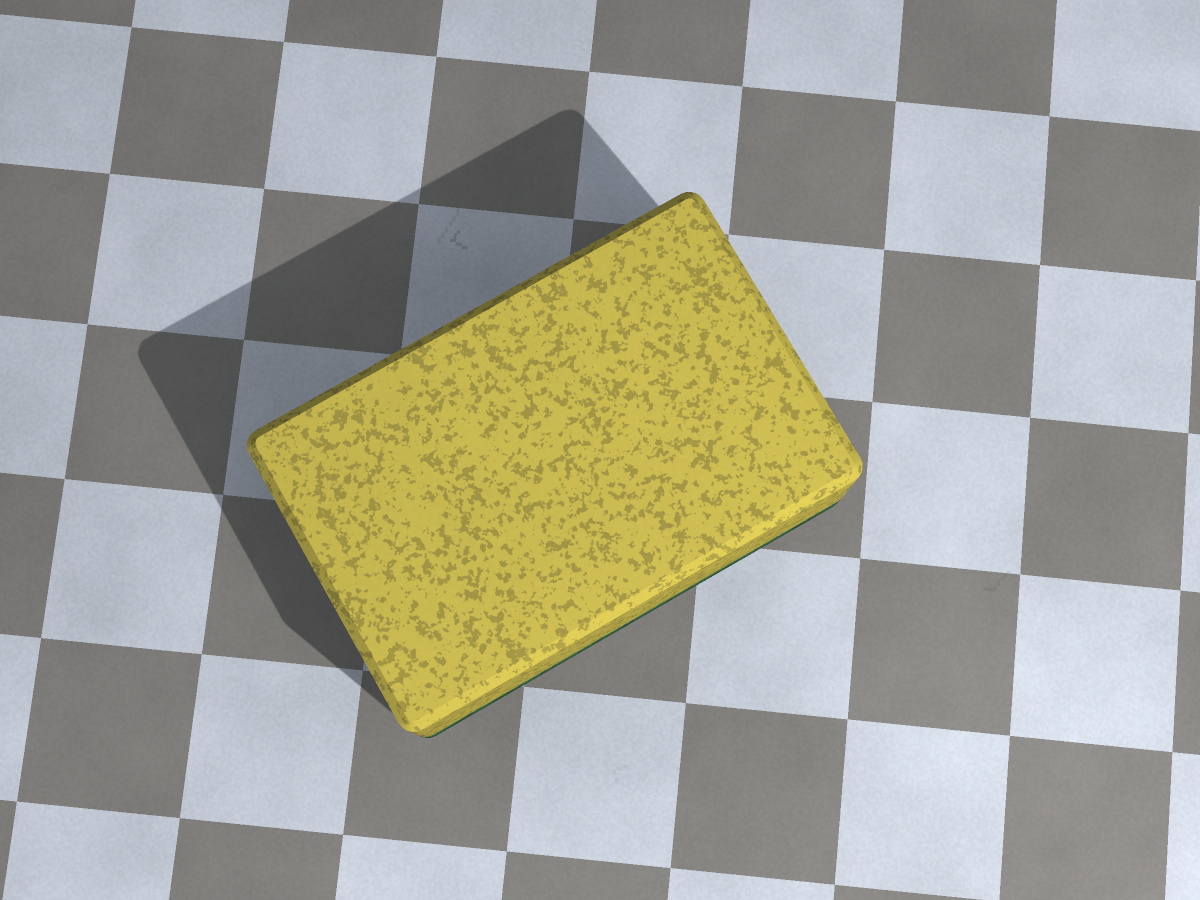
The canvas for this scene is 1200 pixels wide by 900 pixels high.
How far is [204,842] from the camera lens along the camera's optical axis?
0.42 m

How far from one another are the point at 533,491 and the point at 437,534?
20 mm

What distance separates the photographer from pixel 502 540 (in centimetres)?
39.4

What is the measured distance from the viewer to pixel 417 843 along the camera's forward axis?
421mm

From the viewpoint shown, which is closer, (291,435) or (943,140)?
(291,435)

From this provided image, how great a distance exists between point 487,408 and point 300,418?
0.121 feet

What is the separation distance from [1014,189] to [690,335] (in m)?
0.09

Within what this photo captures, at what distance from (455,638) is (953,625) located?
11.0cm

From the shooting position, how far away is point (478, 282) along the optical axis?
1.451 ft

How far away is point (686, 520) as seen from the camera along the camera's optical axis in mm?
395

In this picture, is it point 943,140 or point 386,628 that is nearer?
point 386,628

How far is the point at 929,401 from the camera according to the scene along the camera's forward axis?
0.44 meters

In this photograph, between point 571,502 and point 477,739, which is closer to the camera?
point 571,502

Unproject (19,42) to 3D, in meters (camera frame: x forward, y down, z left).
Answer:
(0.451, -0.091, 0.129)

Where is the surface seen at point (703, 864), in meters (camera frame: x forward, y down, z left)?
(0.421, 0.086, -0.022)

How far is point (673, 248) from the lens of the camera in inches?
15.94

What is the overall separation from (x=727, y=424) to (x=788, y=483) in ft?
0.06

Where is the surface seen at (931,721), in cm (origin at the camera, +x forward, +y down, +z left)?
(42.6, 5.7, -7.0)

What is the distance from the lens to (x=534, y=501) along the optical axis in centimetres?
39.6

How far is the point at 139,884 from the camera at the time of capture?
42.0cm

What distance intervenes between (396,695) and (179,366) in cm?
9.7
